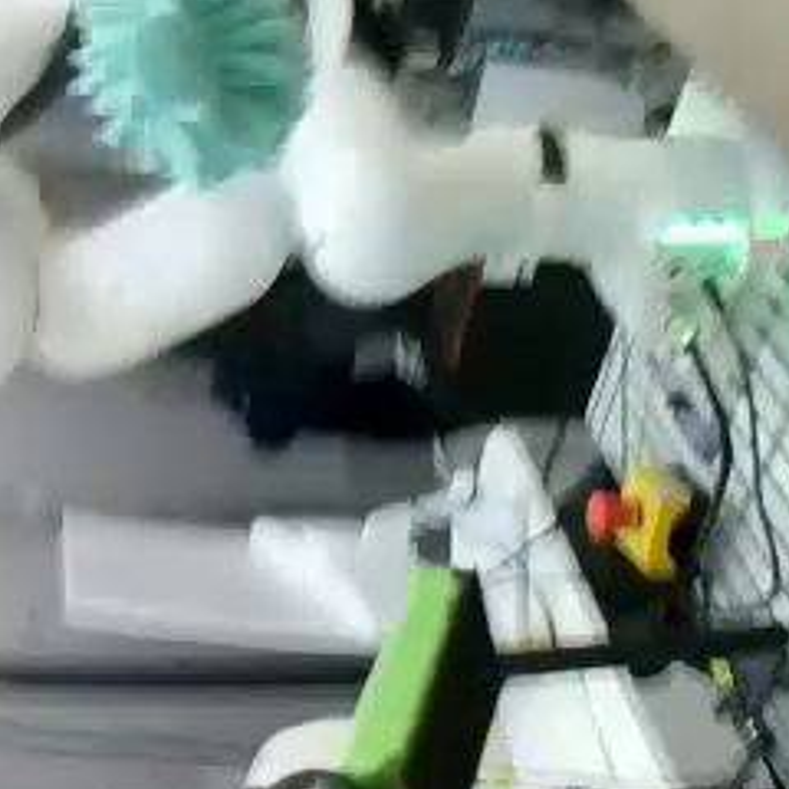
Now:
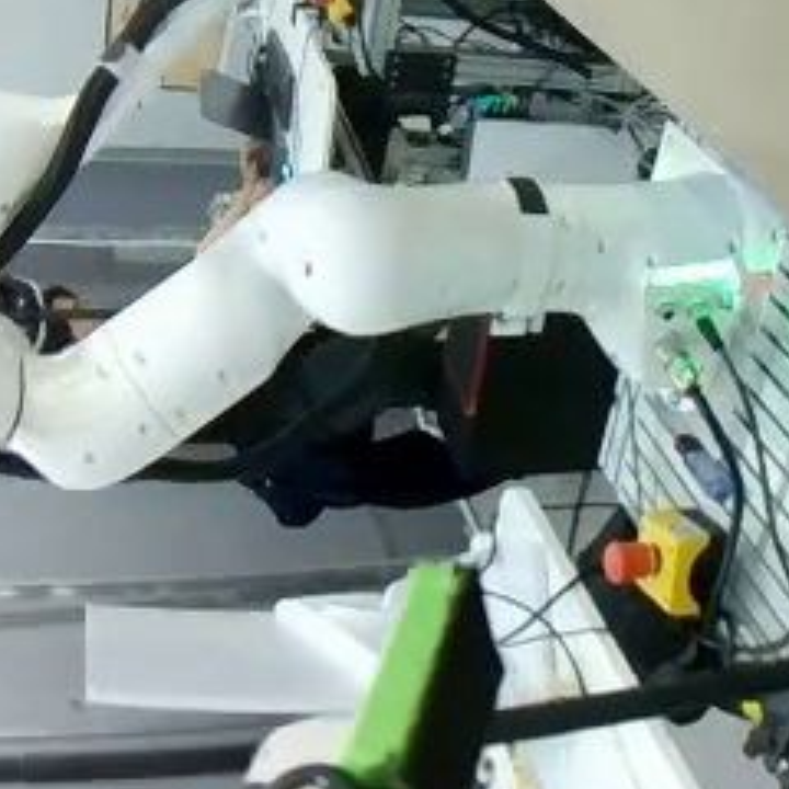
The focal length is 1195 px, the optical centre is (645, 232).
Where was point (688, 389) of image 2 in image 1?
[685, 348]
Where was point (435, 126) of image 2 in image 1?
[443, 64]
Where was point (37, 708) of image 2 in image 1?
[9, 613]
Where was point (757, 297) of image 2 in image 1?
[762, 263]
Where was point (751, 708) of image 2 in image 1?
[720, 668]
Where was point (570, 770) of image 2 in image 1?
[534, 720]
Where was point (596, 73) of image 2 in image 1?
[612, 25]
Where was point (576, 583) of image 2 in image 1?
[555, 529]
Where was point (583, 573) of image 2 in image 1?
[562, 520]
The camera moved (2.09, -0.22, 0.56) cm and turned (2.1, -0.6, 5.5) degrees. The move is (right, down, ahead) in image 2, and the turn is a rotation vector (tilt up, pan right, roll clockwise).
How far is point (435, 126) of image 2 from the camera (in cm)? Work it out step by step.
Match in image 1: (443, 64)
Lens distortion: small
With the camera's turn undone = (443, 64) rotated by (-2.1, 0.6, -5.5) degrees = (444, 128)
Disparity in x = 444 - 435 = 9 px, too small to triangulate
Estimated depth ~ 253.8 cm
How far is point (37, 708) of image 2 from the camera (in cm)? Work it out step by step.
Match in image 1: (9, 613)
Lens distortion: too large to triangulate
Estimated depth ~ 293.9 cm
